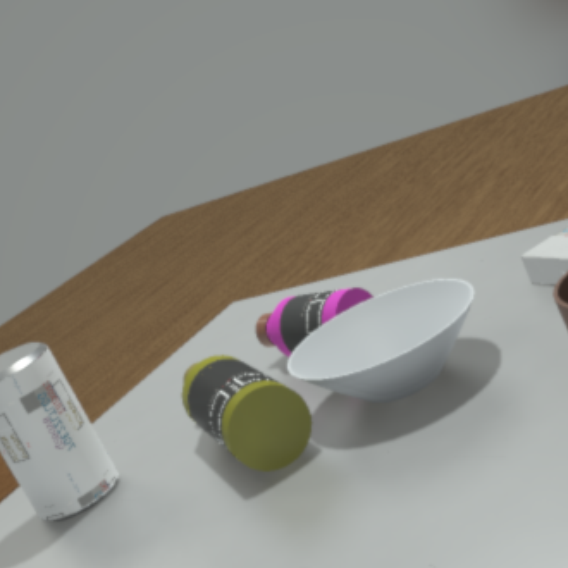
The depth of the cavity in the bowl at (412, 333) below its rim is 4.2 cm.
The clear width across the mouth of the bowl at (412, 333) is 13.8 cm.
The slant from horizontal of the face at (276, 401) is 90 deg.
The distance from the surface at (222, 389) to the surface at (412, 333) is 15.3 cm.
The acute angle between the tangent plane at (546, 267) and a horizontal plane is 90 deg.
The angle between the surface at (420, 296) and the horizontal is 50 deg.
